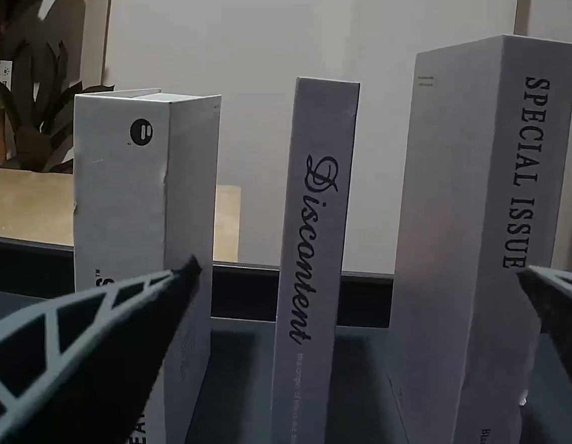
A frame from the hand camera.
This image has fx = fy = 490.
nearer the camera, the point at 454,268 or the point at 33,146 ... the point at 454,268
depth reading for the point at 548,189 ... 0.22 m
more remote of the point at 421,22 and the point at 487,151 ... the point at 421,22
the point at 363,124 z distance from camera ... 1.46 m
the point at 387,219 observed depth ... 1.53 m
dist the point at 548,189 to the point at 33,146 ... 1.34 m
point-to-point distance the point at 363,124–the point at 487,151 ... 1.27 m
